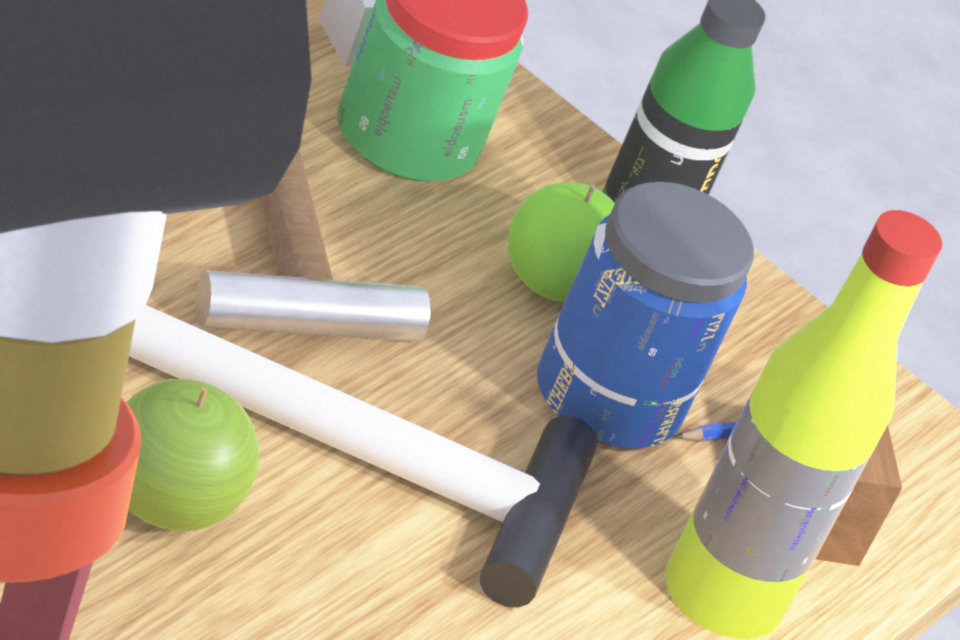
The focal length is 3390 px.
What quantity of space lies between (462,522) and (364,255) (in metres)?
0.179

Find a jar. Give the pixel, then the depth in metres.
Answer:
[646,314], 1.580 metres

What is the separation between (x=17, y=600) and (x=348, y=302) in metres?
0.571

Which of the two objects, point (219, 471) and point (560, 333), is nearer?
point (219, 471)

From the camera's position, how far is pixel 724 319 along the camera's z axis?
5.234 feet

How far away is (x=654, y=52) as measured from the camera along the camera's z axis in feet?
9.925

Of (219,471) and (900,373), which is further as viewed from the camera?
(900,373)

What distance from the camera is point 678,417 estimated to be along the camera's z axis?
5.378ft

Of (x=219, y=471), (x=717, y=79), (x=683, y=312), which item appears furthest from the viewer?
(x=717, y=79)

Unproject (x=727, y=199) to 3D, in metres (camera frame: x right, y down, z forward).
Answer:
(0.212, -0.103, 2.901)

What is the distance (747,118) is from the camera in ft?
9.826

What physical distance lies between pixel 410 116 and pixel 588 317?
0.562ft

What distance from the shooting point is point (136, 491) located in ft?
4.857

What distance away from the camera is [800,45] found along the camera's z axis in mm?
3102

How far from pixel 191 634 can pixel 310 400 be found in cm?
14.5

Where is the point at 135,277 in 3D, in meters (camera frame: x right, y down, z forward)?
(-0.095, -0.012, 0.936)

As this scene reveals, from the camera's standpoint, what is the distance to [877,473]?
5.250 ft

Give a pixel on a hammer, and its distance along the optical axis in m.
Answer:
[398, 447], 1.566 m

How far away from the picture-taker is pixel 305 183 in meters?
1.680
